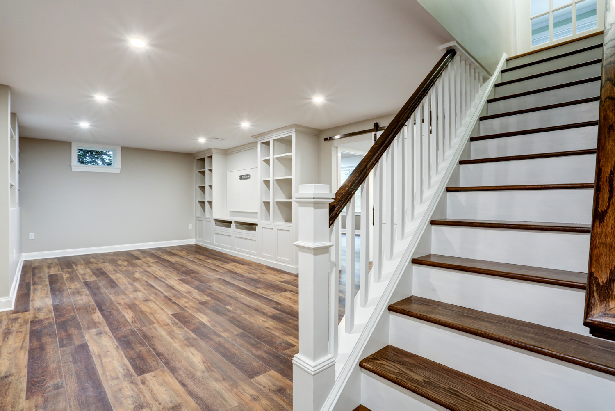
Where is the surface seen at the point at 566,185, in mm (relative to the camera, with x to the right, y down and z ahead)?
(1276, -100, 1476)

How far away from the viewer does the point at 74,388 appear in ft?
5.91

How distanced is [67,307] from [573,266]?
421 cm

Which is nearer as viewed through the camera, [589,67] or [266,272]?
[589,67]

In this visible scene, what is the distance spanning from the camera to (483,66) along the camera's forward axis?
2557 millimetres

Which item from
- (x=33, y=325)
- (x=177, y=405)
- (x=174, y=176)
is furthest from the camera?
(x=174, y=176)

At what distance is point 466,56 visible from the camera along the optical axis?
230 centimetres

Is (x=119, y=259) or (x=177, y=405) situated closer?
(x=177, y=405)

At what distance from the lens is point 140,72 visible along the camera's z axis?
8.75 feet

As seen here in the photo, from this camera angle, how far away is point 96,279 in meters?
4.21

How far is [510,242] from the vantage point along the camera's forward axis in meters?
1.44

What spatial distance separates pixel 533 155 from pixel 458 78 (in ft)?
2.65

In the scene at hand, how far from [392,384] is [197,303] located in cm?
257

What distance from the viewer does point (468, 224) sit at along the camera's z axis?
1563 mm

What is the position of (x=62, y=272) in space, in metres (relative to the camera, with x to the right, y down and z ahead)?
(-3.76, 1.03, 4.60)

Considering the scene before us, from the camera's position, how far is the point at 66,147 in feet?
19.1

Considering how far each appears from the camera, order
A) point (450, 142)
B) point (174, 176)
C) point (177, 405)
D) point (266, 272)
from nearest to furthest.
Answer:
point (177, 405) < point (450, 142) < point (266, 272) < point (174, 176)

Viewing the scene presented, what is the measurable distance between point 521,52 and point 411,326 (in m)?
3.77

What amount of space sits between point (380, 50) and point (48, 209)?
650 centimetres

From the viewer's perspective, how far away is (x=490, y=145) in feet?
7.08

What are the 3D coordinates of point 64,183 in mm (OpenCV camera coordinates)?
(-4694, -432, 5797)

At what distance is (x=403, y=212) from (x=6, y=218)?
3.76m

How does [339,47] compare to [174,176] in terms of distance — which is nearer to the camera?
[339,47]
